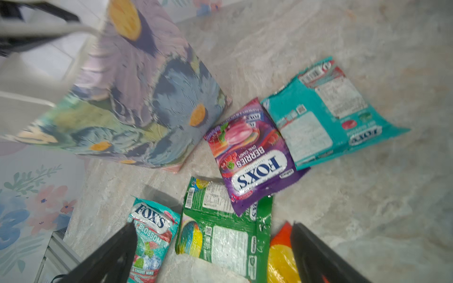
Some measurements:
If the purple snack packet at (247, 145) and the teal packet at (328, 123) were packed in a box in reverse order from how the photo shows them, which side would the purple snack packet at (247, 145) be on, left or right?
Right.
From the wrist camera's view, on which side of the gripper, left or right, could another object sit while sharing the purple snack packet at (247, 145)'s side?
Right.
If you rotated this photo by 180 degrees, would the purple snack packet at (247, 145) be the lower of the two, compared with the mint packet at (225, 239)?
Yes.
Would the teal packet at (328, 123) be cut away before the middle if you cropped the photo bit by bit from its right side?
Yes.
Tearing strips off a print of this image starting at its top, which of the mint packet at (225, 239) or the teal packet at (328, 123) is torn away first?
The teal packet.
